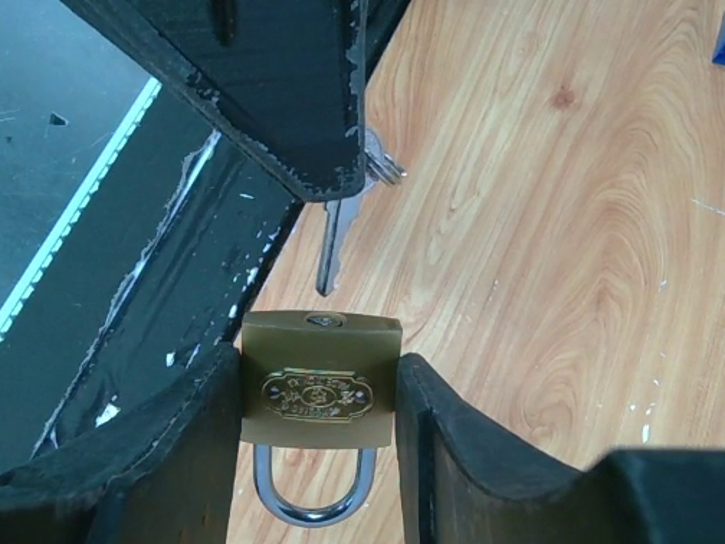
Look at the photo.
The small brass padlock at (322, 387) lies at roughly 5.5 inches from the camera.
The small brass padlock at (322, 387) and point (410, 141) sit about 10.3 inches from each other.
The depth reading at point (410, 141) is 14.8 inches.
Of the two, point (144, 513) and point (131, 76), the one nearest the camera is point (144, 513).
